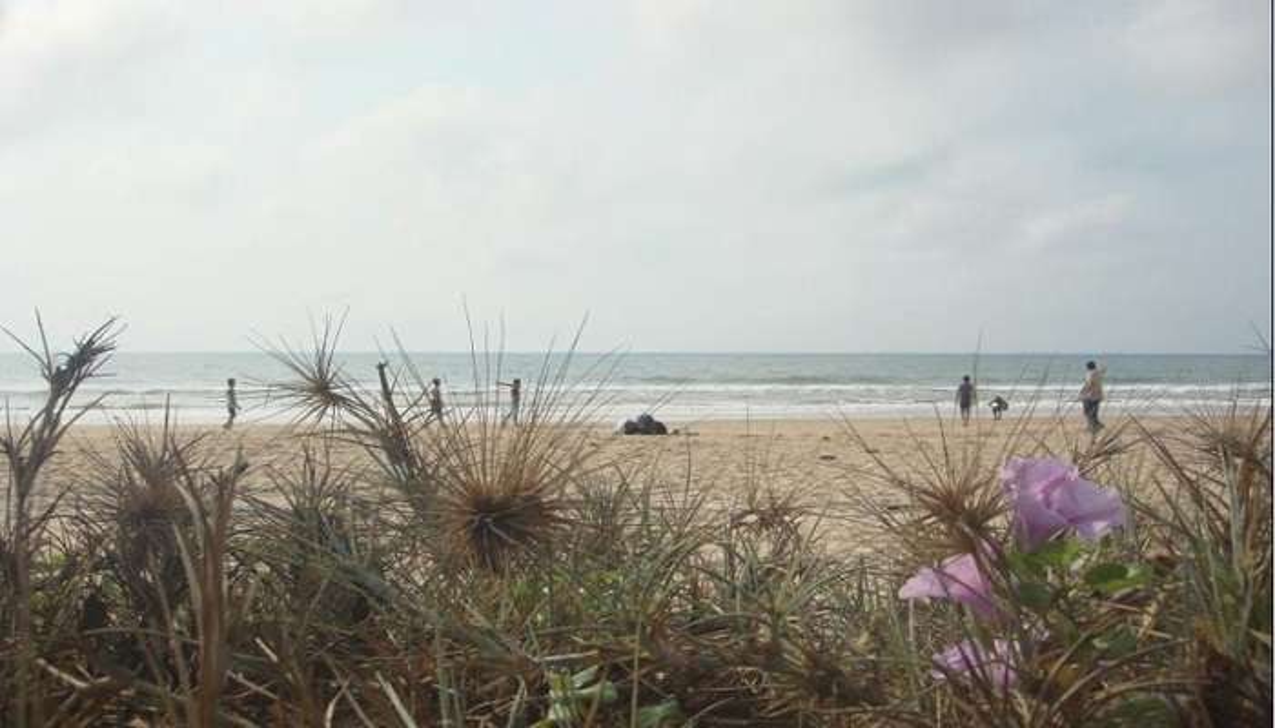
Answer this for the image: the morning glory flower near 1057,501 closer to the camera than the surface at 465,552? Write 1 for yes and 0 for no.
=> 1
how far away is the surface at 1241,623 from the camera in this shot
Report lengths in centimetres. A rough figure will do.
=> 73 cm
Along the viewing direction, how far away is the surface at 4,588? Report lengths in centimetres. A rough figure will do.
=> 81 cm
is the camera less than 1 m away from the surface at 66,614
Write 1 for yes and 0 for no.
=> 1
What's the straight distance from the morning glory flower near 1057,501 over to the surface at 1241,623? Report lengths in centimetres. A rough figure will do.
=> 9 cm
